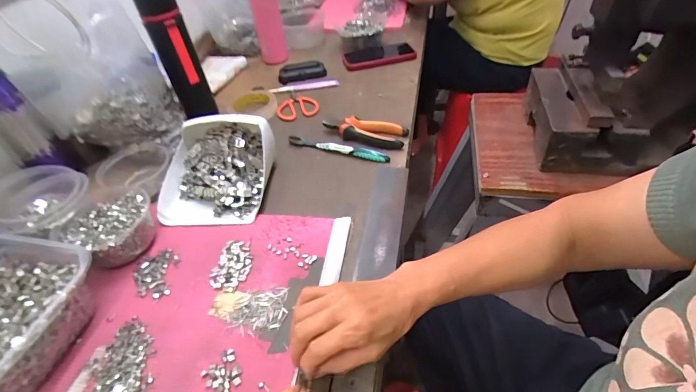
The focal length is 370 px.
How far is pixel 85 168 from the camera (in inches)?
26.14

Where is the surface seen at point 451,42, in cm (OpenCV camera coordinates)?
(33.4, -49.3, 118.6)

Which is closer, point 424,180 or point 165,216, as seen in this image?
point 165,216

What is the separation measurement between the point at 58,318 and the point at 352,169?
407mm

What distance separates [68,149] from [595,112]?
86.1cm

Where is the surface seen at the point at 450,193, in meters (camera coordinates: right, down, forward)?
(0.275, -0.008, 0.988)

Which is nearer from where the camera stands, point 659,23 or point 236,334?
point 236,334

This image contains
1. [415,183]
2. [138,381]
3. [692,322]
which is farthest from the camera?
[415,183]

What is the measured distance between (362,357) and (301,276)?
5.40 inches

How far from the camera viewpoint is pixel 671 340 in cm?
24.6

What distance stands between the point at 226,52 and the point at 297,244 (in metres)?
0.717

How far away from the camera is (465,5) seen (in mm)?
1092

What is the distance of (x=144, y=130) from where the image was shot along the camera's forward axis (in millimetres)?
607

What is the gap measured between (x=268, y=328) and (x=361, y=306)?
0.133 metres

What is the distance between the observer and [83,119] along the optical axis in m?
0.579

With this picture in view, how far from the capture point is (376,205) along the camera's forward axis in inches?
20.63

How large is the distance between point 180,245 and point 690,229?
537 mm

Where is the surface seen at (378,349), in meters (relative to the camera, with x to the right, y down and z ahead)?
(0.028, 0.139, 0.335)

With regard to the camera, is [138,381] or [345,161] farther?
[345,161]

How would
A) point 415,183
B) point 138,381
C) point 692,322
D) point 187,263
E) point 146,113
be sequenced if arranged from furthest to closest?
point 415,183
point 146,113
point 187,263
point 138,381
point 692,322

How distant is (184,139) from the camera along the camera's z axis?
0.599 meters

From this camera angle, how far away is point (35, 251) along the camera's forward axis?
42.5 cm

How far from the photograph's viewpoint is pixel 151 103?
2.001ft
